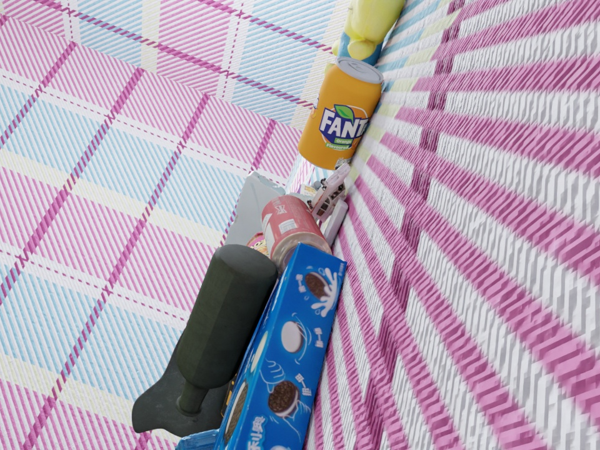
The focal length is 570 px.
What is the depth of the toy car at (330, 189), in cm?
72.4
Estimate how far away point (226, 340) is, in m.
0.589
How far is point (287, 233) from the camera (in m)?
0.653
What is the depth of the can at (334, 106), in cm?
79.0
